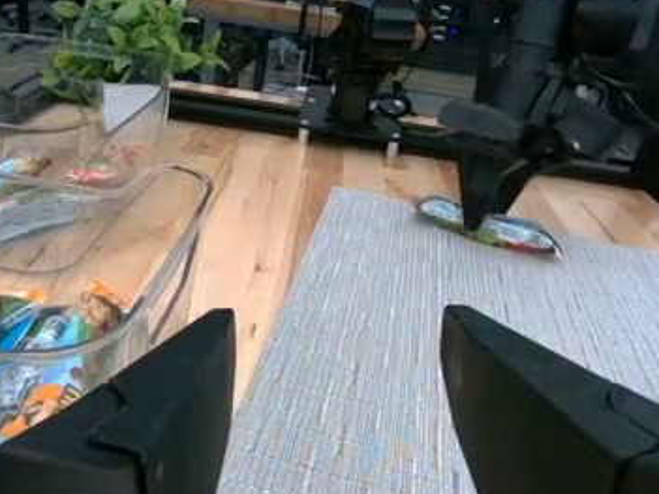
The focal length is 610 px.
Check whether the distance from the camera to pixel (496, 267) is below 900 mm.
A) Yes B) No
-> A
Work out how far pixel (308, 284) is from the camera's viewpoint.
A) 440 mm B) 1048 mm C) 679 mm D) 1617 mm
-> A
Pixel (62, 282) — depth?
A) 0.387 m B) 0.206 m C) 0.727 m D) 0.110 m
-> A
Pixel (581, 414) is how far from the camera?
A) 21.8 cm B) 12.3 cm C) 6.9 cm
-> C
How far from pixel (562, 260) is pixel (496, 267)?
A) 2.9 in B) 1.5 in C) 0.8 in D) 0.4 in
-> A
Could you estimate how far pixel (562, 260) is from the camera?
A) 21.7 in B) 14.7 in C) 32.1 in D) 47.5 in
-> A
